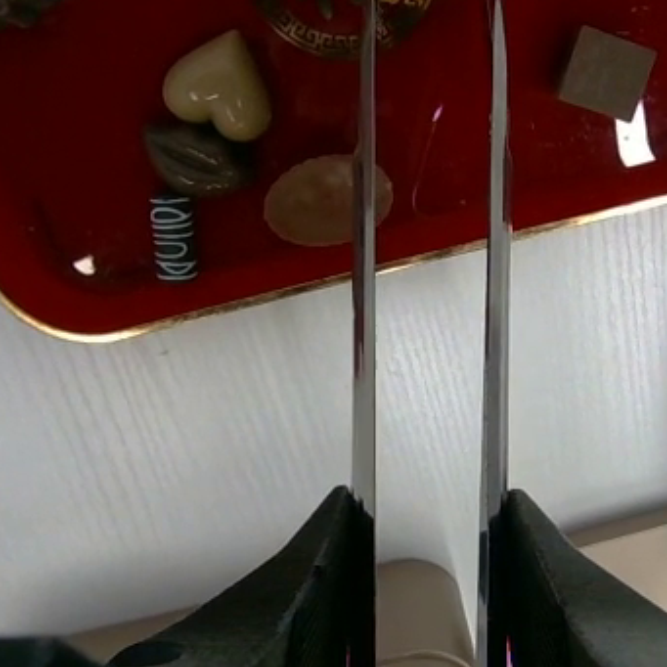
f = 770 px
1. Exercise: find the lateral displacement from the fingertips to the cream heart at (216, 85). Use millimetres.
59 millimetres to the left
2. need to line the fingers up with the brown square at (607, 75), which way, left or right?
Right
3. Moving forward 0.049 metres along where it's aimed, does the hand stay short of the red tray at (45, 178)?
Yes
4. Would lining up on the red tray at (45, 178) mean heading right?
No
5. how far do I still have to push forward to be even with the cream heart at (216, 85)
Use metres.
0.12 metres
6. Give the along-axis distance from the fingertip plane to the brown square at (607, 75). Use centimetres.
13 centimetres
